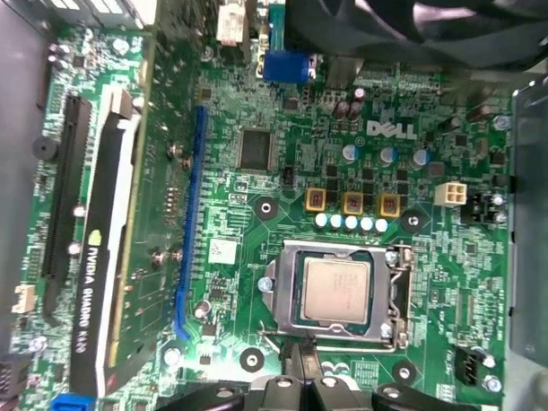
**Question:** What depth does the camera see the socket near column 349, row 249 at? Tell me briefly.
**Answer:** The z-distance from the camera to the socket near column 349, row 249 is 17.5 centimeters.

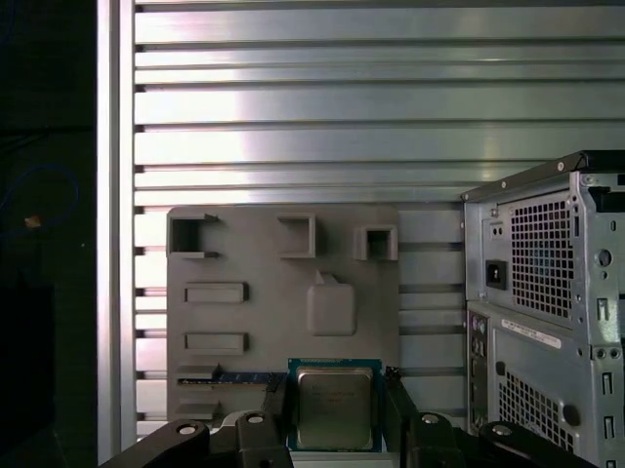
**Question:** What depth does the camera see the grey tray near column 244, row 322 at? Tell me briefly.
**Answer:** The z-distance from the camera to the grey tray near column 244, row 322 is 36.3 centimeters.

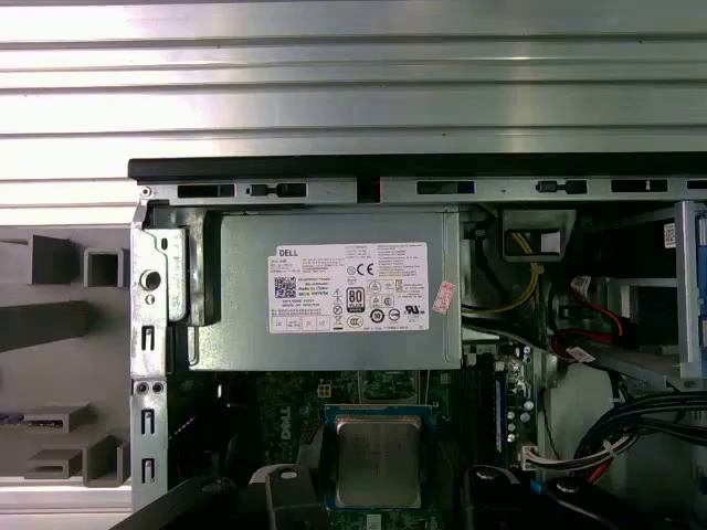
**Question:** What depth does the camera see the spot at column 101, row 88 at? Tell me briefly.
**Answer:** The z-distance from the camera to the spot at column 101, row 88 is 37.6 centimeters.

